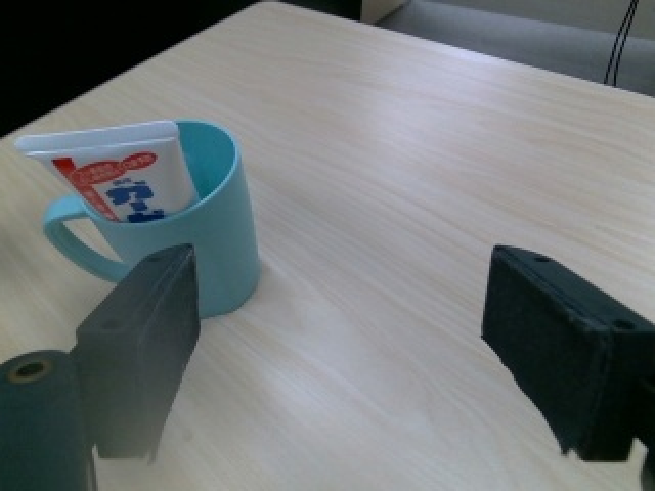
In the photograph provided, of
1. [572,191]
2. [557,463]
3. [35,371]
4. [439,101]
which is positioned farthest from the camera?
[439,101]

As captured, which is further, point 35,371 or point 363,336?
point 363,336

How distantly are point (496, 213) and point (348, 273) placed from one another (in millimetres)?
118

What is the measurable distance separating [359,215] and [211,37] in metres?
0.371

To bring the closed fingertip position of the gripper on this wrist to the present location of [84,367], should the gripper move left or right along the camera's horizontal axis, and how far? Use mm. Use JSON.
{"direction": "left", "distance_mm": 39}

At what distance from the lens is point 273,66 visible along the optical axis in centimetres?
49.3

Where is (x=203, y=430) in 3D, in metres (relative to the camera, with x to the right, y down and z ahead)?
(-0.069, 0.102, 0.241)

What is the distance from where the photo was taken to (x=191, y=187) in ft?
0.704

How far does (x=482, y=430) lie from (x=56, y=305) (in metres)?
0.284

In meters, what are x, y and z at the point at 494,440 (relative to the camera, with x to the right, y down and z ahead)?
(0.084, 0.099, 0.229)

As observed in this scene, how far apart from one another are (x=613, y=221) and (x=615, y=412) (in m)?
0.290

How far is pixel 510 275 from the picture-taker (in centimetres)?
9.0

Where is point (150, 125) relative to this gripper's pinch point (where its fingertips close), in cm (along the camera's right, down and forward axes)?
(-7.6, -5.6, 6.8)

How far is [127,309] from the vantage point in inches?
2.78

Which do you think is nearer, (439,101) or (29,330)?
(29,330)

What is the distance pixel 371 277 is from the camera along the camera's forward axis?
0.984ft

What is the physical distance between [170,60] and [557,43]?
974 millimetres

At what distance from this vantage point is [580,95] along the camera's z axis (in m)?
0.412

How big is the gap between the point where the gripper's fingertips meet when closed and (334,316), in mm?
174

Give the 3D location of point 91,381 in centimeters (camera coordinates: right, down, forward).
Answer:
(-3.6, 2.1, 6.5)

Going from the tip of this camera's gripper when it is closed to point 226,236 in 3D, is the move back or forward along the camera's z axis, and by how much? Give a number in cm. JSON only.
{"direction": "forward", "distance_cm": 13.1}

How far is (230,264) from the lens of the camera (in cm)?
25.9

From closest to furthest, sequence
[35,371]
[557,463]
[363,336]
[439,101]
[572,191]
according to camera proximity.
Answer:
[35,371]
[557,463]
[363,336]
[572,191]
[439,101]

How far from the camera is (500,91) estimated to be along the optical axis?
42.5cm

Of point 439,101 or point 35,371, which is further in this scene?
point 439,101

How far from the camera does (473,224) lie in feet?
1.060

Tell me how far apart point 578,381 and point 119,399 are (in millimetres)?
72
